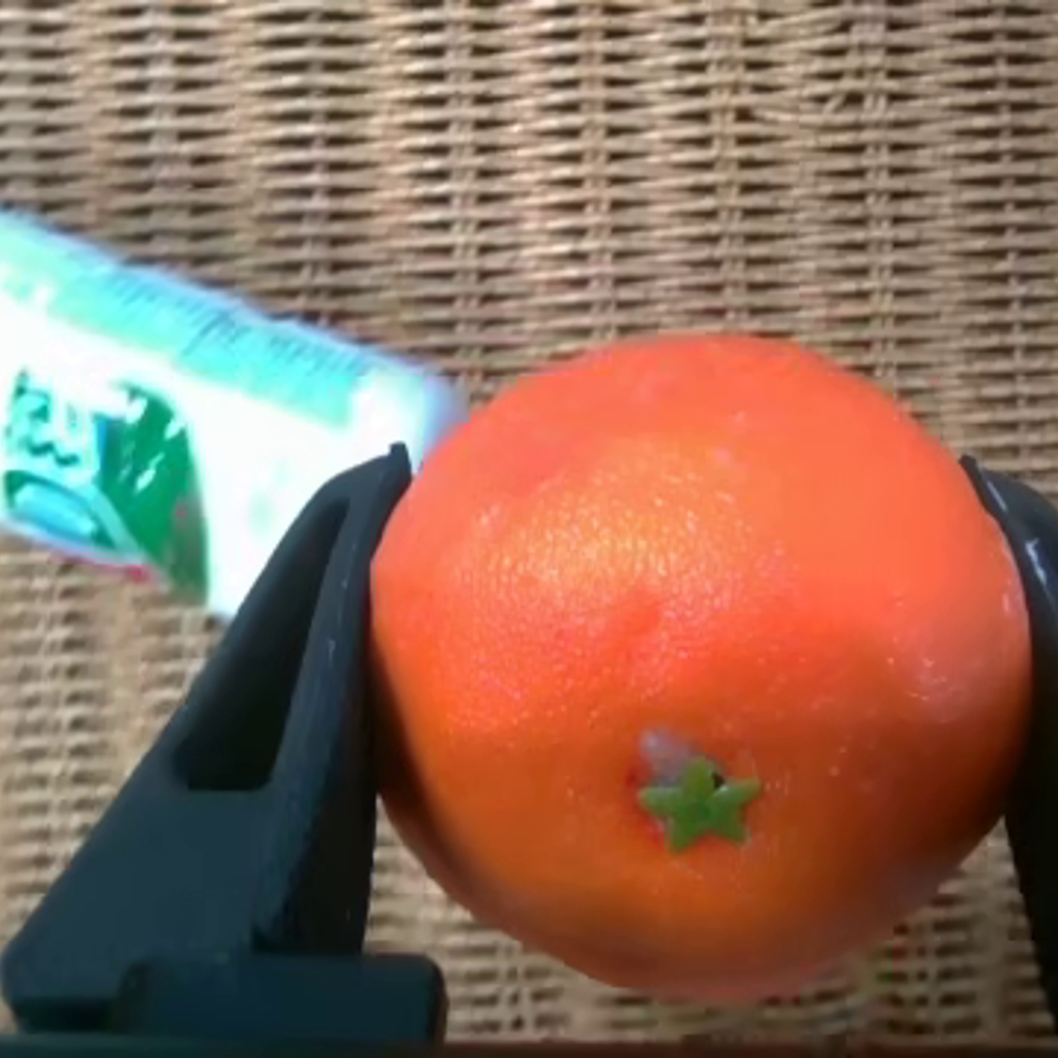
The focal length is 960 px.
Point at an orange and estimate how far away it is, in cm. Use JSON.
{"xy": [700, 630], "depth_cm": 7.8}
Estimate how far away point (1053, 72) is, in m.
0.21
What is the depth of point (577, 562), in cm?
8.1
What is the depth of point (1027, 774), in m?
0.09
